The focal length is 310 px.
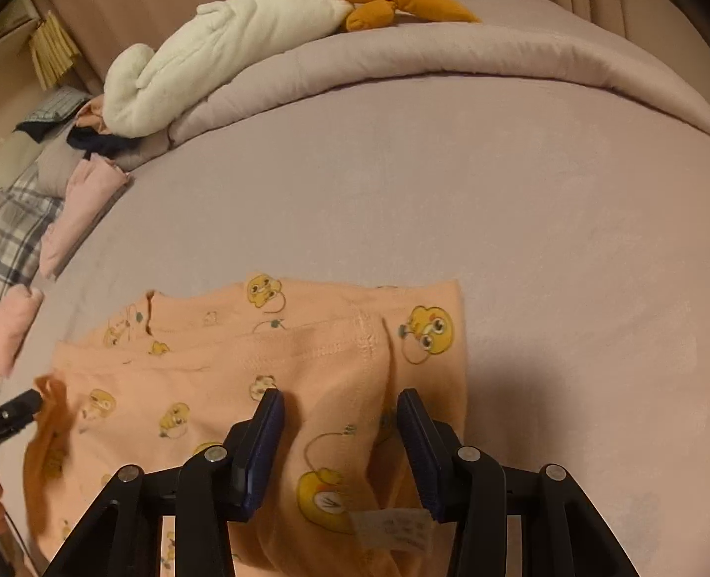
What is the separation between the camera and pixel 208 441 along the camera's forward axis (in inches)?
4.85

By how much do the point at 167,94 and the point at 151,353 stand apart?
1.528 ft

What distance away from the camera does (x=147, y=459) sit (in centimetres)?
12.7

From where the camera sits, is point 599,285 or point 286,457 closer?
point 286,457

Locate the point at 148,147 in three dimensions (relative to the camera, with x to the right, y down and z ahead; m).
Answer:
(-0.416, -0.306, 0.476)

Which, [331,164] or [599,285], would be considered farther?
[331,164]

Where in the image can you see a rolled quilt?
(490, 54)

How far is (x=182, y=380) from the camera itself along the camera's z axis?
0.16 m

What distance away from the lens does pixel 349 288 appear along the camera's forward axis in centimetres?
16.6

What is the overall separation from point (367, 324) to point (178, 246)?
221 mm

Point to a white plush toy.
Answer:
[222, 44]

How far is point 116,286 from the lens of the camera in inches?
10.38

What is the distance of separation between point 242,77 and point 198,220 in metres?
0.31

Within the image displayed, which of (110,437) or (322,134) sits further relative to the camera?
(322,134)

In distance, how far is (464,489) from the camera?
64 mm

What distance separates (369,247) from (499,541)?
16.7cm

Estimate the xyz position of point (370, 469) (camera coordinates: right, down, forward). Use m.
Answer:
(0.007, 0.071, 0.107)

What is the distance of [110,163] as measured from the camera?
40.9cm

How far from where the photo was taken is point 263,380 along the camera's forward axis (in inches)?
5.33
